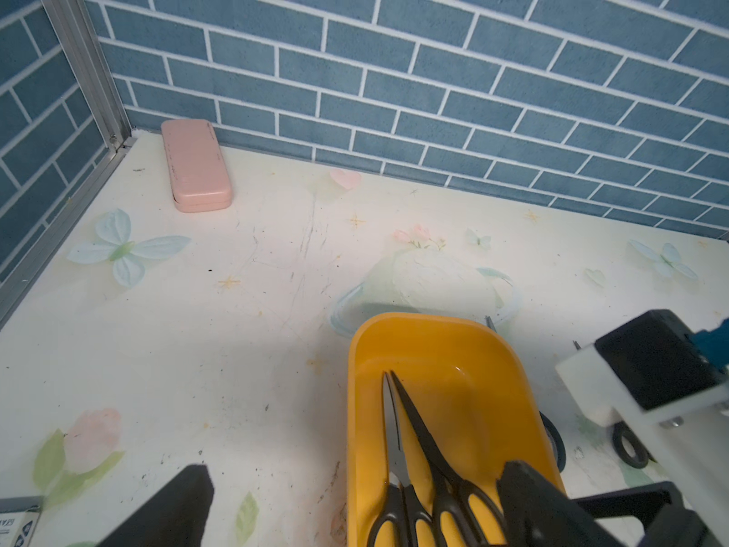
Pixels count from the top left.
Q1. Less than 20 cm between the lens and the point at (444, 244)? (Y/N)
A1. N

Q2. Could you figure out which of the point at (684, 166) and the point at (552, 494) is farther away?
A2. the point at (684, 166)

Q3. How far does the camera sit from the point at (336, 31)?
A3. 41.7 cm

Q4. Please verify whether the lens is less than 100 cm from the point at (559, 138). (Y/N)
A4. Y

